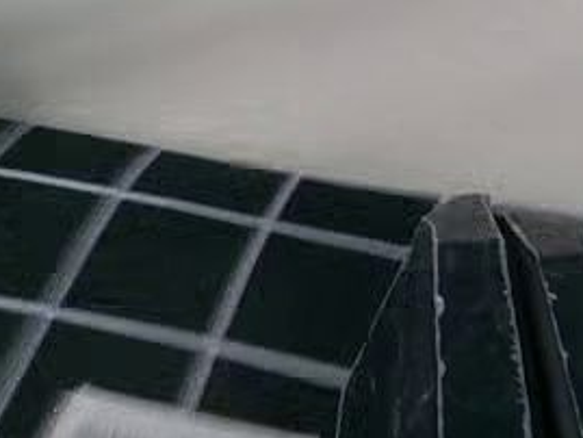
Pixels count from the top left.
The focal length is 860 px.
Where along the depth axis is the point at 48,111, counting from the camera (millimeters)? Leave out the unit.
259
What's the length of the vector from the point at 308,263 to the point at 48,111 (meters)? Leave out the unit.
0.101
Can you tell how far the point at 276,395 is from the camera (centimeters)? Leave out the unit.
18.5
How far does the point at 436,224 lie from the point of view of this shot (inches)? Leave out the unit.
3.1
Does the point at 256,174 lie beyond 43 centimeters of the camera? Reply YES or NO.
NO
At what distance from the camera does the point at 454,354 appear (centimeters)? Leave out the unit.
6.4
